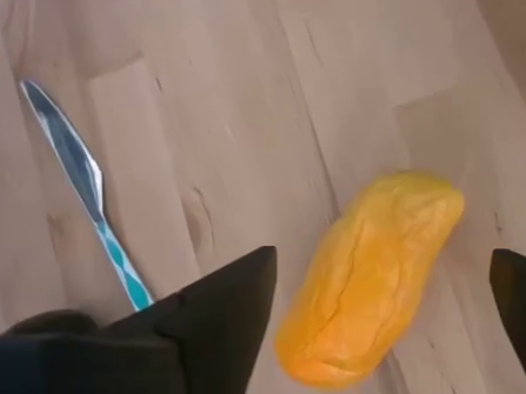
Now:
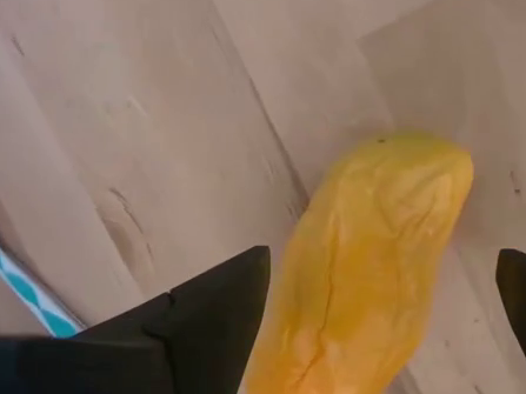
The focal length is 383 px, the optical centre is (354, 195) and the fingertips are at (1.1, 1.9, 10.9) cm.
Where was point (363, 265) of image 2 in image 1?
[376, 253]
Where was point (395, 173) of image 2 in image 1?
[407, 194]
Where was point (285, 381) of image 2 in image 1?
[308, 331]
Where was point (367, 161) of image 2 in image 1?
[389, 182]
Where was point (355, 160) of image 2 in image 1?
[380, 181]
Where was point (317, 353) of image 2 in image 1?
[335, 311]
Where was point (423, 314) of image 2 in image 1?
[414, 298]
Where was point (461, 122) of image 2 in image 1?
[460, 172]
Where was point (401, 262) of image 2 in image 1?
[404, 255]
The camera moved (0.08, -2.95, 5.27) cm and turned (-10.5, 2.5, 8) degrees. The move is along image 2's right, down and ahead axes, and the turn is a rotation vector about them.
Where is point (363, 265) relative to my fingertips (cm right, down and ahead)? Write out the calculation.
Same point in image 1: (376, 253)
Lens distortion: small
Corrected for the turn = (376, 253) rotated by (10.5, -2.5, -8) degrees = (362, 180)
Parallax in y = 180 − 265 = -85 px
Pixels from centre = 180 − 195 = -15 px
Depth = (focal length × move down − pixels from centre × move ahead) ÷ parallax = (383 × (-2.95) − (-15) × 5.27) ÷ (-85) = (-1129.85 − (-79.05)) ÷ (-85) = -1050.8 ÷ (-85) = 12.4 cm
Right of the camera = (x − centre x) × depth ÷ focal length = (363 − 354) × 12.4 ÷ 383 = 0.3 cm
Down from the camera = (y − centre y) × depth ÷ focal length = (265 − 195) × 12.4 ÷ 383 = 2.3 cm
From the fingertips = (right, down, depth) − fingertips = (0.3, 2.3, 12.4) − (1.1, 1.9, 10.9) = (-0.8, 0.4, 1.5) cm
Between the fingers? maybe
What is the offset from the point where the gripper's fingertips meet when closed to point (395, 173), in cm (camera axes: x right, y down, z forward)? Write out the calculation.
Same point in image 1: (407, 194)
Lens distortion: small
Corrected for the turn = (407, 194) rotated by (10.5, -2.5, -8) degrees = (385, 117)
Parallax in y = 117 − 173 = -56 px
Pixels from centre = 117 − 195 = -78 px
Depth = (focal length × move down − pixels from centre × move ahead) ÷ parallax = (383 × (-2.95) − (-78) × 5.27) ÷ (-56) = (-1129.85 − (-411.06)) ÷ (-56) = -718.79 ÷ (-56) = 12.8 cm
Right of the camera = (x − centre x) × depth ÷ focal length = (395 − 354) × 12.8 ÷ 383 = 1.4 cm
Down from the camera = (y − centre y) × depth ÷ focal length = (173 − 195) × 12.8 ÷ 383 = -0.7 cm
From the fingertips = (right, down, depth) − fingertips = (1.4, -0.7, 12.8) − (1.1, 1.9, 10.9) = (0.3, -2.6, 1.9) cm
Between the fingers? no
